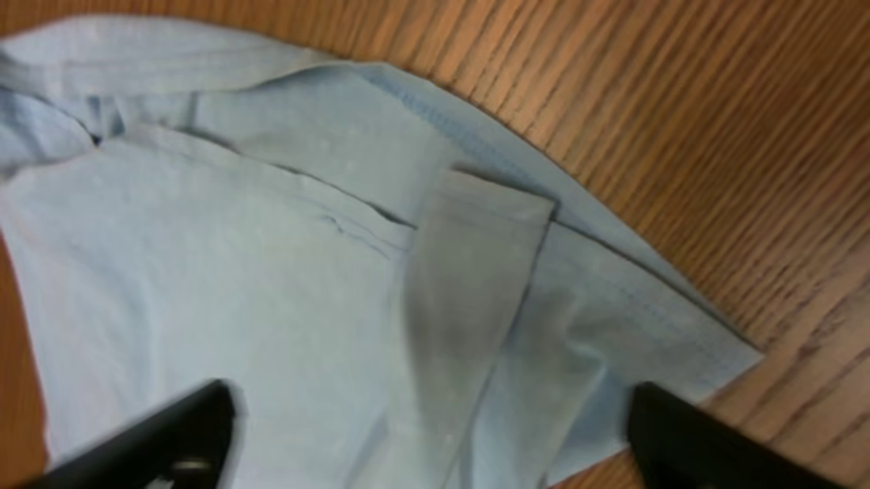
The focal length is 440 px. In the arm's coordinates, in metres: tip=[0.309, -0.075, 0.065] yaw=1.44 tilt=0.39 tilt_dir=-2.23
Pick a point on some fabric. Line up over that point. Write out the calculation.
Fabric: at (237, 251)
Going straight down, the gripper lands at: (498, 294)
Offset right in the image: about -0.122 m
Offset up in the image: about 0.004 m
Image right, in the arm's axes = (cos(yaw), sin(yaw)) = (cos(1.44), sin(1.44)) = (0.130, 0.991)
Image up, in the arm's axes = (-sin(yaw), cos(yaw)) = (-0.991, 0.130)
Move = offset right * image right + offset up * image up = -0.122 * (0.130, 0.991) + 0.004 * (-0.991, 0.130) = (-0.020, -0.120) m
Goal = tip + move = (0.309, -0.075) + (-0.020, -0.120) = (0.289, -0.195) m
Length of the move = sqrt((-0.020)^2 + (-0.120)^2) = 0.122 m
Lined up before moving (within 0.02 m)? 0.122 >= 0.02, so no
